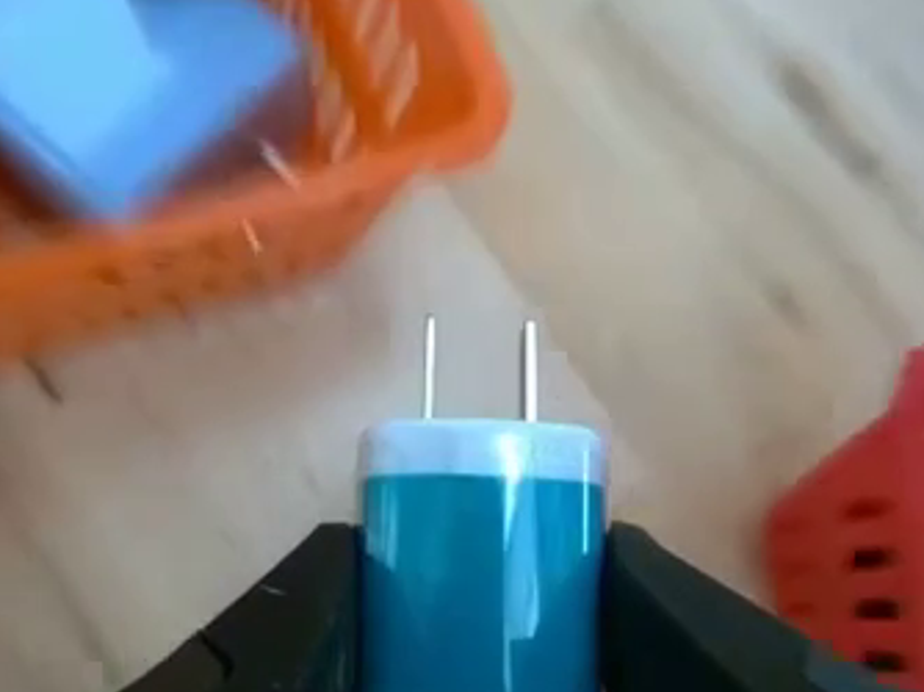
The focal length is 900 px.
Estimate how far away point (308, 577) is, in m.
0.09
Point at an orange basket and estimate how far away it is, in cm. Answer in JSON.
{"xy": [37, 280], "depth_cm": 10.6}
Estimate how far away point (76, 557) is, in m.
0.15
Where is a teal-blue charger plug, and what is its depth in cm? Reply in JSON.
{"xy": [479, 488], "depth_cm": 9.3}
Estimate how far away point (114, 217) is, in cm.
13.5
